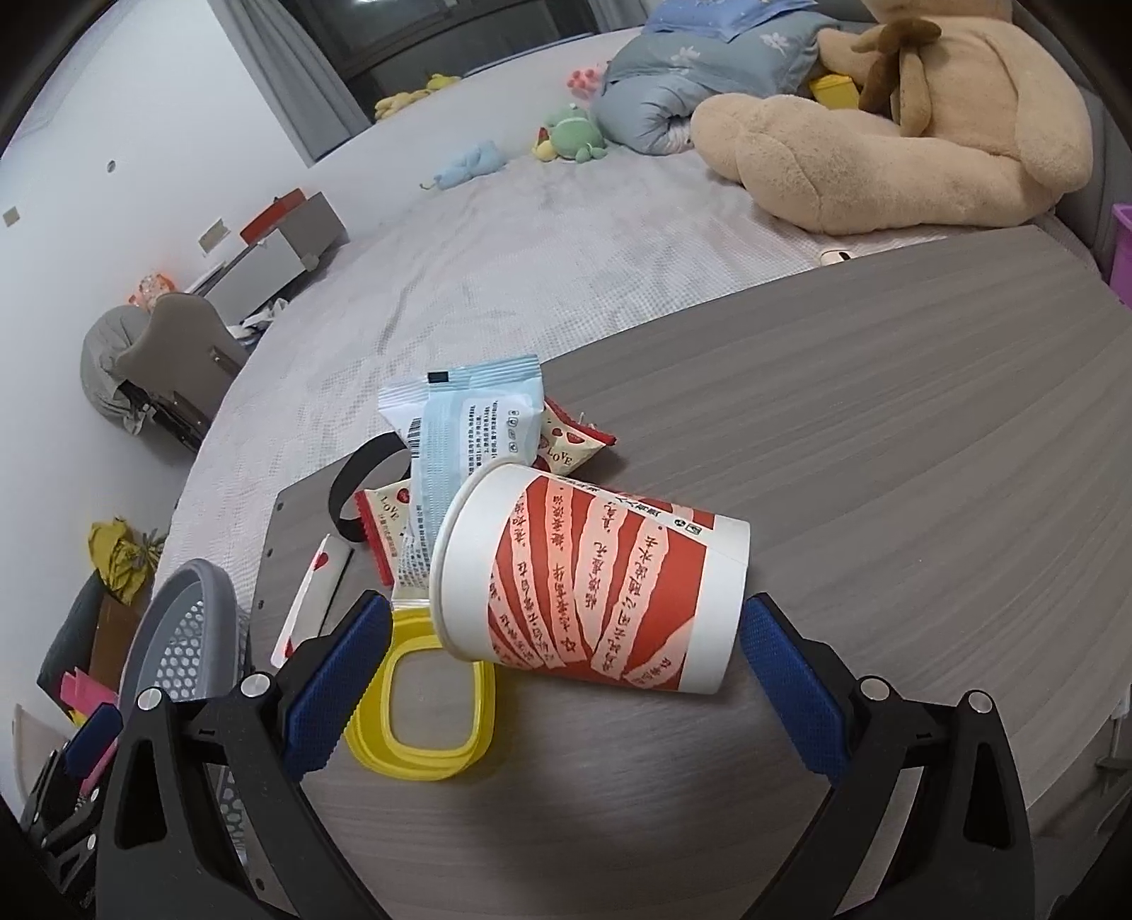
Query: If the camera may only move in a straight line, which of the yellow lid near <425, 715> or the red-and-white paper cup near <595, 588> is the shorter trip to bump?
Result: The red-and-white paper cup.
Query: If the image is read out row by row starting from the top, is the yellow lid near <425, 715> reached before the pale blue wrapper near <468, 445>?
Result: No.
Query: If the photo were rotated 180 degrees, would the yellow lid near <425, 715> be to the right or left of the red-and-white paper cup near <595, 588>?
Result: Right.
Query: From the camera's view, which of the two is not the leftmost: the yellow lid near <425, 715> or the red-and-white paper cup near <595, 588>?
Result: The red-and-white paper cup.
